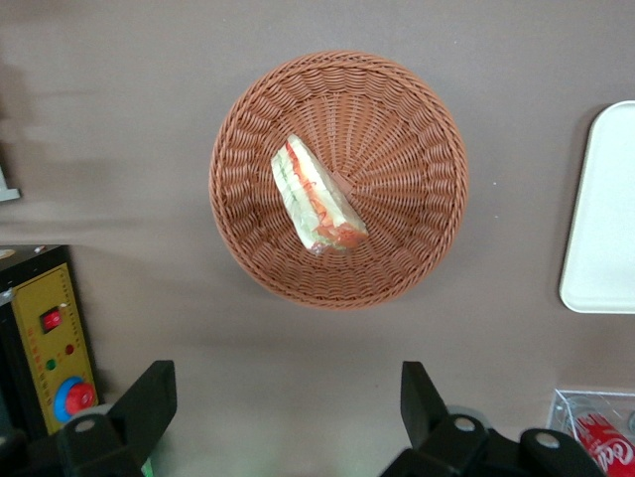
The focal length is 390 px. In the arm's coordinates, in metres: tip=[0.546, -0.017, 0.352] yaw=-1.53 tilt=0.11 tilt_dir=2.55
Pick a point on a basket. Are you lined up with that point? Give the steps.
Basket: at (373, 123)
Where the gripper would land: (321, 240)
Gap right in the picture ≈ 0.056 m
Gap up in the picture ≈ 0.113 m
Picture right, in the arm's axes = (cos(yaw), sin(yaw)) = (cos(-1.53), sin(-1.53)) = (0.041, -0.999)
Picture up, in the arm's axes = (-sin(yaw), cos(yaw)) = (0.999, 0.041)
Move = gap right · picture right + gap up · picture up = 0.056 · (0.041, -0.999) + 0.113 · (0.999, 0.041) = (0.115, -0.051) m
Target = tip + move = (0.546, -0.017) + (0.115, -0.051) = (0.661, -0.068) m
Distance to move = √(0.115² + (-0.051)²) = 0.126 m
Lined up (within 0.02 m)? 0.126 ≥ 0.02, so no
